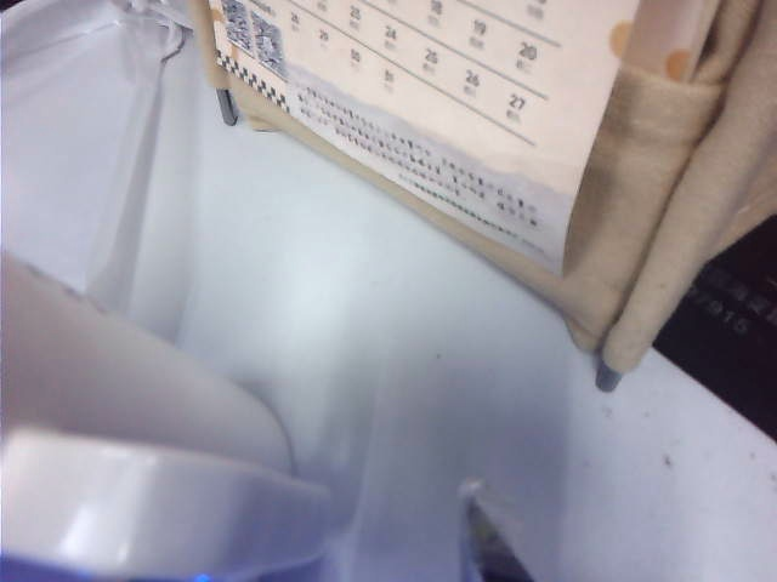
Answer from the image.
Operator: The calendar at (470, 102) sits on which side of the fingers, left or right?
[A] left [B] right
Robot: [B] right
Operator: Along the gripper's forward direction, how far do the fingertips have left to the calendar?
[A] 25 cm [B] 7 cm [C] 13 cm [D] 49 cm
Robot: [B] 7 cm
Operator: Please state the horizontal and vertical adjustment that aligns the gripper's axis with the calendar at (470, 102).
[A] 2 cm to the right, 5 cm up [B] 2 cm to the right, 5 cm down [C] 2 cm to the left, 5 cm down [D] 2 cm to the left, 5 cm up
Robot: [A] 2 cm to the right, 5 cm up
